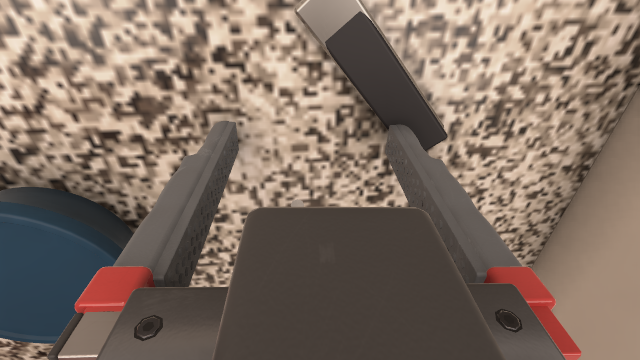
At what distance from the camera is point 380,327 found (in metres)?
0.034

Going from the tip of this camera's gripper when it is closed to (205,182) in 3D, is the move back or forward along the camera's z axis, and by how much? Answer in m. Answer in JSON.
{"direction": "back", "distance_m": 0.055}

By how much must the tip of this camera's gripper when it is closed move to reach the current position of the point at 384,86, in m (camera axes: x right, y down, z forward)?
(0.036, -0.024, -0.013)

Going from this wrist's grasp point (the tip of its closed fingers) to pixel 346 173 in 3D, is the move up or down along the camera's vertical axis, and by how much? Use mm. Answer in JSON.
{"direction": "down", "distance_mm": 19}

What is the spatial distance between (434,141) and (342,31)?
7.6cm

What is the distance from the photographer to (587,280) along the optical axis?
0.220m

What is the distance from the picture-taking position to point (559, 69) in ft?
0.562

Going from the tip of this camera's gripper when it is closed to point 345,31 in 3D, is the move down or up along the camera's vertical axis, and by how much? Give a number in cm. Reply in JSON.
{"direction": "up", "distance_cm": 4.5}

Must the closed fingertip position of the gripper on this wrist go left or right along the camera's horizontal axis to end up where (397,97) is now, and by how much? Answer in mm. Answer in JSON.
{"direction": "right", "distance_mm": 43}

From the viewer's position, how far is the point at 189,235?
9.4cm

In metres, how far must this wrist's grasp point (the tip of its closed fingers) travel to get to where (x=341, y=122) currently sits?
0.020

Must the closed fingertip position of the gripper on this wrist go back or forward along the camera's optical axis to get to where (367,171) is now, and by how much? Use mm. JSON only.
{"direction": "forward", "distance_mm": 29}

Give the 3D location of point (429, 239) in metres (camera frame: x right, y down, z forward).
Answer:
(0.016, 0.009, 0.046)

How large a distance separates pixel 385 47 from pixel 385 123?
0.126ft

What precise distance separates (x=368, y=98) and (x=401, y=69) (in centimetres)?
2.1

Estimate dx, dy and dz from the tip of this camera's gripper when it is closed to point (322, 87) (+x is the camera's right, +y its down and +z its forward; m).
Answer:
(0.005, -0.026, -0.005)

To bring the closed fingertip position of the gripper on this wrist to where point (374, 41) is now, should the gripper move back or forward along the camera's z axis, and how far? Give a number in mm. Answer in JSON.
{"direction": "back", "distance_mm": 25}

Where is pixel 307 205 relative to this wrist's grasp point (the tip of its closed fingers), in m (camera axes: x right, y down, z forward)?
(-0.005, 0.041, 0.039)

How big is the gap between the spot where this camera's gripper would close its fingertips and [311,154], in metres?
0.019

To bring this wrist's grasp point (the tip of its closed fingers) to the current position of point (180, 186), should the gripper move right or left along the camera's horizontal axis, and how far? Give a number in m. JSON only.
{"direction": "left", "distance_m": 0.046}
